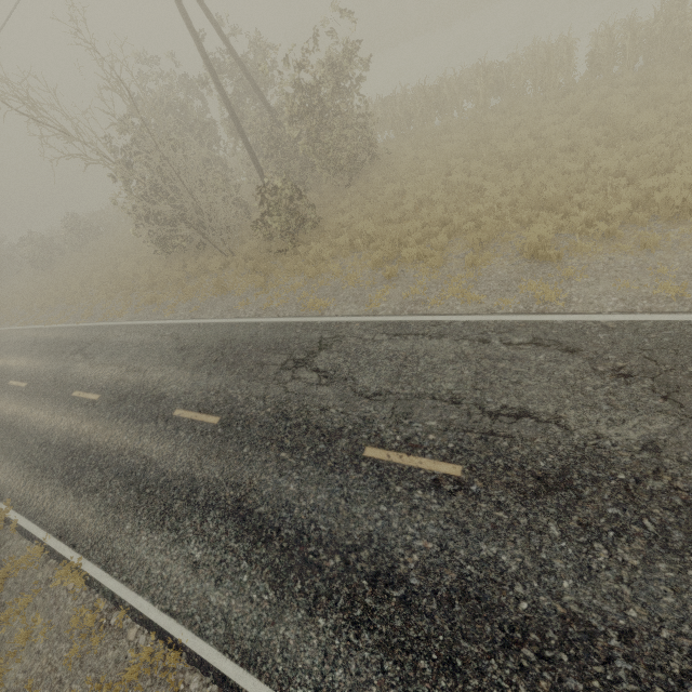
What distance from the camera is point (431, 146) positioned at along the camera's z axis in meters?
15.3

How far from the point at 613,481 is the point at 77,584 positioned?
9.97 meters

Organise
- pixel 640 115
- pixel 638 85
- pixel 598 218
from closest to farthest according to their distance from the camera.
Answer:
pixel 598 218 < pixel 640 115 < pixel 638 85

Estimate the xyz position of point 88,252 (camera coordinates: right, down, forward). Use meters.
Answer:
(-20.02, -7.26, 26.86)

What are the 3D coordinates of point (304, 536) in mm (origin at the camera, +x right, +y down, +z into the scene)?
(-712, 3264, 5918)

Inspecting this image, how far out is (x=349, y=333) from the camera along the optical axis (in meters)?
9.07

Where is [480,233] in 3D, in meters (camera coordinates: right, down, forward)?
(3.74, -3.14, 9.60)

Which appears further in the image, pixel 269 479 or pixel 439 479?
pixel 269 479

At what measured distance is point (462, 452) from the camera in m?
5.84

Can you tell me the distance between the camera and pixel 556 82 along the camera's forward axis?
1384 cm

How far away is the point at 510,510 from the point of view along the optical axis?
5.02 m

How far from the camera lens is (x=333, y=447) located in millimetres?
6848

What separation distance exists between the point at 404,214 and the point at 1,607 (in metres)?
15.4

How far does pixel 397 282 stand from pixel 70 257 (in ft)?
98.1

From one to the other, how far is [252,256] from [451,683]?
1414 centimetres

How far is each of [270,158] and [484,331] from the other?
15515 mm

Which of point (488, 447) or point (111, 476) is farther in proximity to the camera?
point (111, 476)

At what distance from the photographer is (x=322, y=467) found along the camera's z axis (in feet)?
21.8

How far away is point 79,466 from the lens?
9.52 m

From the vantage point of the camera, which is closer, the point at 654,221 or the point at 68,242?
the point at 654,221

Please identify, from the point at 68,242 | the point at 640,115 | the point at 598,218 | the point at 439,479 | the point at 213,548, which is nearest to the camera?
the point at 439,479

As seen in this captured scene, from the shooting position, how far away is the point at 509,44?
2328cm

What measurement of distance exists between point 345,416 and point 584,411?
4.21 metres
